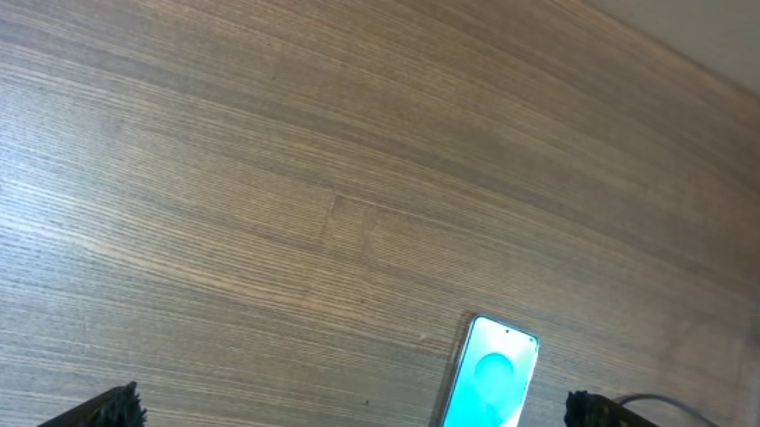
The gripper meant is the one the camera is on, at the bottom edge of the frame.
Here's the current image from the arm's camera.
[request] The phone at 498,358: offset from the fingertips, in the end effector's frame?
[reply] 11.6 cm to the right, 18.1 cm down and 24.2 cm forward.
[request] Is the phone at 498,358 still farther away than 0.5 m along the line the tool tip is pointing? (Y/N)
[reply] N.
